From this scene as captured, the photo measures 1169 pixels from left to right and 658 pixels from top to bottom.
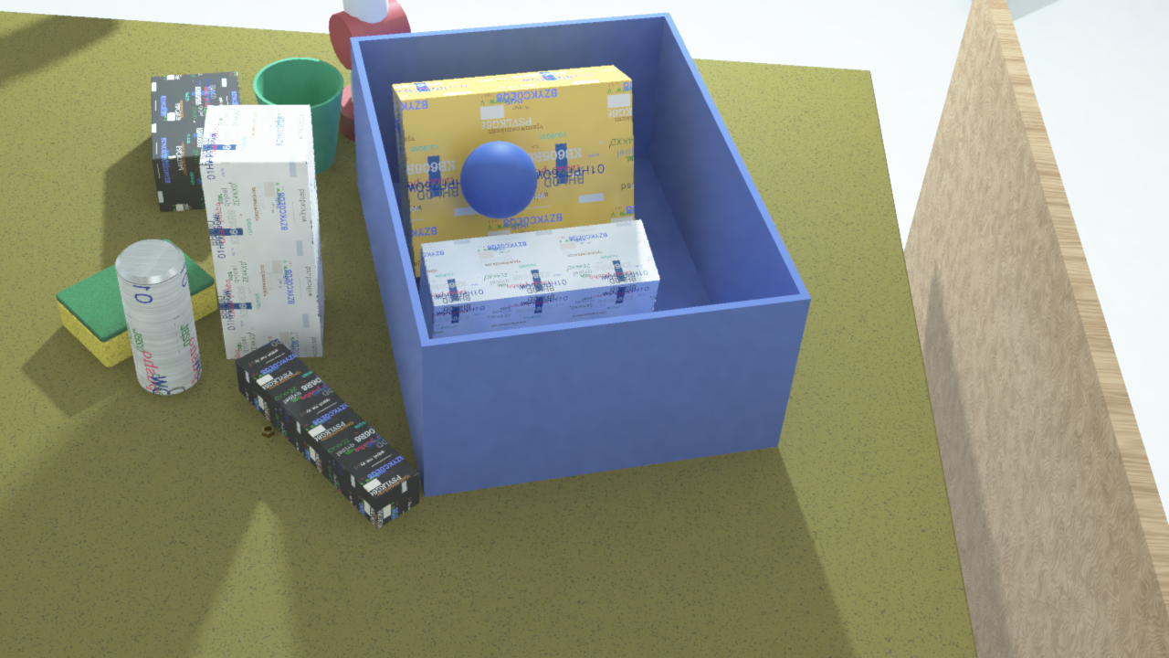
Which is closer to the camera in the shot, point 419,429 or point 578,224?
point 419,429

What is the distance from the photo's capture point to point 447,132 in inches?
52.96

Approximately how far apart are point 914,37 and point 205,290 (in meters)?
2.053

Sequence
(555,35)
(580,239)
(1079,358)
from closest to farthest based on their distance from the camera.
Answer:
(1079,358) → (580,239) → (555,35)

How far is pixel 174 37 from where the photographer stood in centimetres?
167.4

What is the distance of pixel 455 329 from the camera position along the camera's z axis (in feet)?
4.360

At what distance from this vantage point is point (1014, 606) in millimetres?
1386

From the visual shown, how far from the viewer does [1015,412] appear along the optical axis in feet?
4.657

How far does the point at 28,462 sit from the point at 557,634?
45.0cm

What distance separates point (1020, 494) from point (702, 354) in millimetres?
376

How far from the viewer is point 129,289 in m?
1.217

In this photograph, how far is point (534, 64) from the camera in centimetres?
145.8

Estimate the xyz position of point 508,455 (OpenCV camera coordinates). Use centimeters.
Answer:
(-6.0, 10.0, 123.0)

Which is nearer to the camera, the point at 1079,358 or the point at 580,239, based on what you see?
the point at 1079,358

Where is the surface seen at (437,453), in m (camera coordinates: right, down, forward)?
(-0.115, 0.097, 1.208)

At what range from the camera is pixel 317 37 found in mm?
1692

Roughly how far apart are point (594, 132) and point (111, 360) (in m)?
0.461
